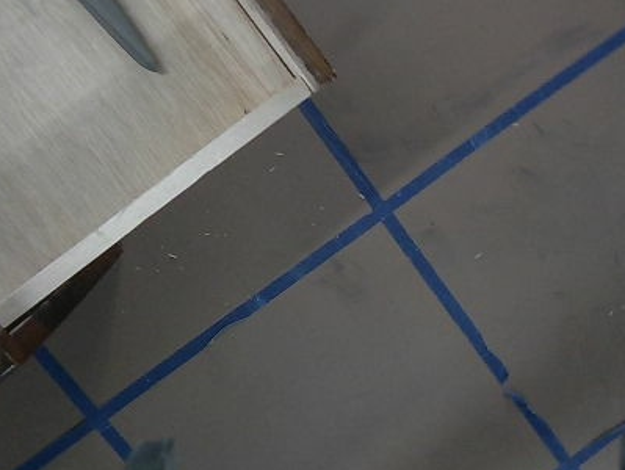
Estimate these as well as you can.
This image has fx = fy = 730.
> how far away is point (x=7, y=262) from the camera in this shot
It's roughly 351 millimeters from the lens.
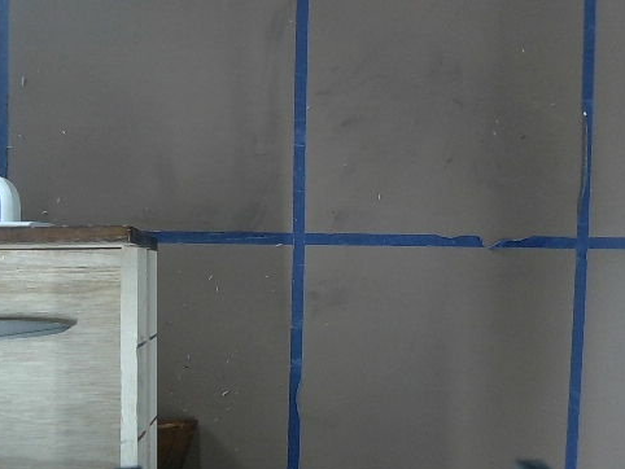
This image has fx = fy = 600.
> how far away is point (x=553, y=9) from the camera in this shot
It's roughly 513 millimeters from the lens.
